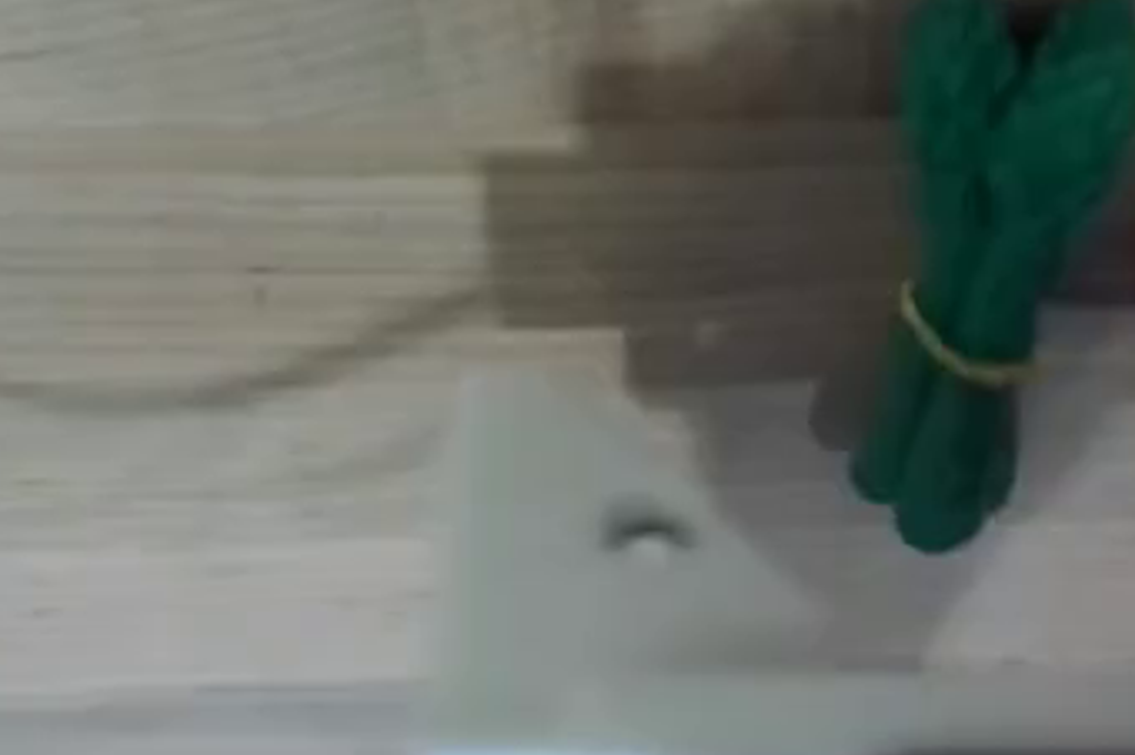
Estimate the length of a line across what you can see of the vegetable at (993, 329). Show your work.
True size ≈ 8.1 cm
Opposite edges: (968, 541), (1032, 13)
Size in pixels = √((1032 − 968)² + (541 − 13)²) = 532 px
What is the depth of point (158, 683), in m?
0.237
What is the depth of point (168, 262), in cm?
18.9
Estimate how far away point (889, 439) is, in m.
0.188
